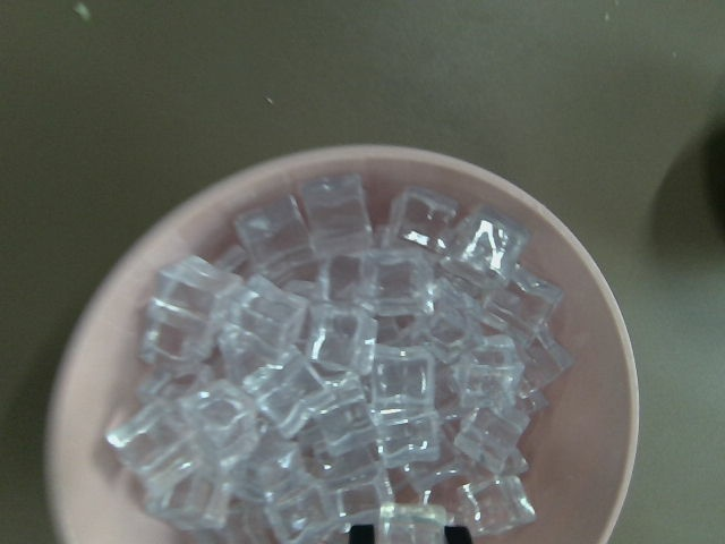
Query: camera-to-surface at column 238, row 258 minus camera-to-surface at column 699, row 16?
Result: -69 millimeters
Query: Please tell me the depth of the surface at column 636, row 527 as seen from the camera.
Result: 334 millimeters
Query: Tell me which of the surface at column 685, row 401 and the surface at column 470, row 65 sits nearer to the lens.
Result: the surface at column 470, row 65
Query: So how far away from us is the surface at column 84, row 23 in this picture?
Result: 240 millimeters
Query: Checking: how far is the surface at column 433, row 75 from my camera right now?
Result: 273 millimeters
